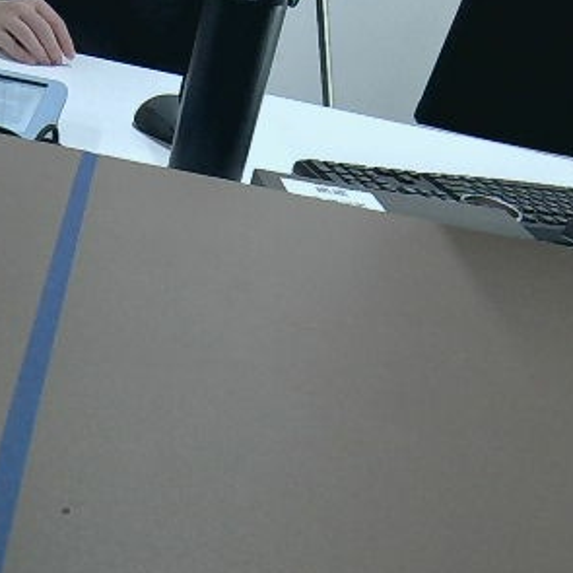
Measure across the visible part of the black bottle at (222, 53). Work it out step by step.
True span ≈ 6.5 cm
Endpoints: (194, 47), (268, 65)
Apparent span = √((268 − 194)² + (65 − 47)²) = 76 px
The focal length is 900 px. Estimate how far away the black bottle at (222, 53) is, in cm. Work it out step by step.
Depth = focal length × true span ÷ apparent span = 900 × 6.5 ÷ 76 = 77.0 cm
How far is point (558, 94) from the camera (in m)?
0.663
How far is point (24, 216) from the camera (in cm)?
46.2
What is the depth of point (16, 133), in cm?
78.4
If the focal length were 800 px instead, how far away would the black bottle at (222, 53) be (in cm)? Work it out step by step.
Depth = focal length × true span ÷ apparent span = 800 × 6.5 ÷ 76 = 68.4 cm
